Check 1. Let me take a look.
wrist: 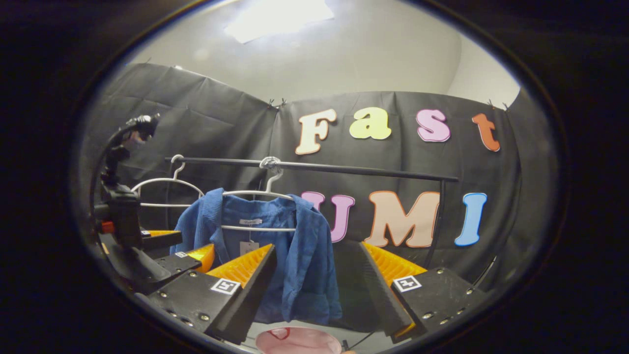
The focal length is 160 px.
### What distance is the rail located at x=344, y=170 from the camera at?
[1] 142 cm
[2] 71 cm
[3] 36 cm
3

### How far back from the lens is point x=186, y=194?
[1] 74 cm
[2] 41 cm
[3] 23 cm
1

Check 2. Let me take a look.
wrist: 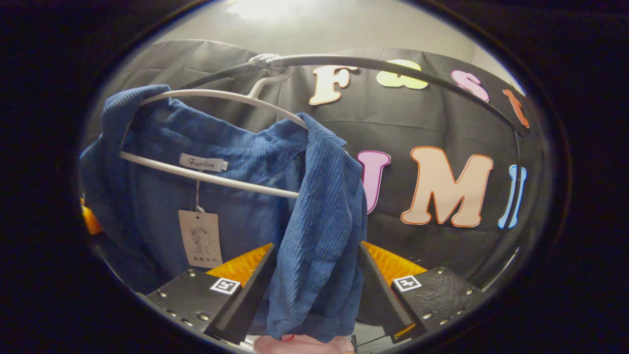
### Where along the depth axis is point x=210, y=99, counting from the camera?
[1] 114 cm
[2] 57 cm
2

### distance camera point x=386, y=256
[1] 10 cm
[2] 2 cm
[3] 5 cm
1

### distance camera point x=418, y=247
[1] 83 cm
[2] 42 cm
2

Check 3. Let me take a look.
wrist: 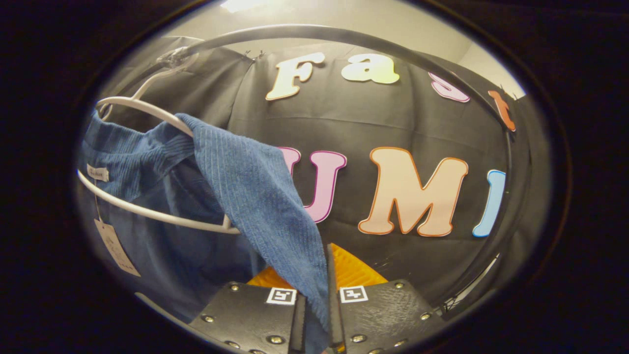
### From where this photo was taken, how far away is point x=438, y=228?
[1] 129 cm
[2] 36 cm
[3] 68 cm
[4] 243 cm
2

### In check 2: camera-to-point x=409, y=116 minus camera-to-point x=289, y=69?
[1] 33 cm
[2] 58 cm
1

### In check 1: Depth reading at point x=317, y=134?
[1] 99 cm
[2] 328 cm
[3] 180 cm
1

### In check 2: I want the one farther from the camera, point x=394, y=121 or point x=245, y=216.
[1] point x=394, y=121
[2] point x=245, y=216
1

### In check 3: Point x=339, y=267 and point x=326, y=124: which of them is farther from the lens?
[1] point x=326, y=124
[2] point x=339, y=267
1

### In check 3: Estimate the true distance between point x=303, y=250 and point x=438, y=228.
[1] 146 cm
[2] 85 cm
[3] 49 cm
3

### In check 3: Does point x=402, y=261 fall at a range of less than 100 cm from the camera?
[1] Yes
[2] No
1

